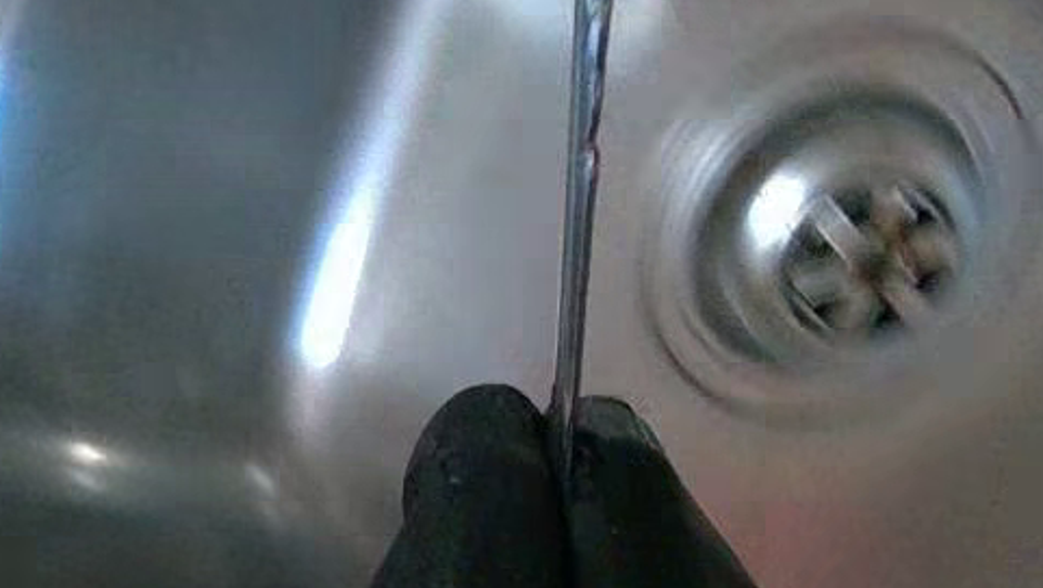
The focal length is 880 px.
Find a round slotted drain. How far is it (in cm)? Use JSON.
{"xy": [851, 222], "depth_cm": 23.7}
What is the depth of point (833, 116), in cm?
24.1
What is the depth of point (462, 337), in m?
0.31
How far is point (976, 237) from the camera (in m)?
0.22
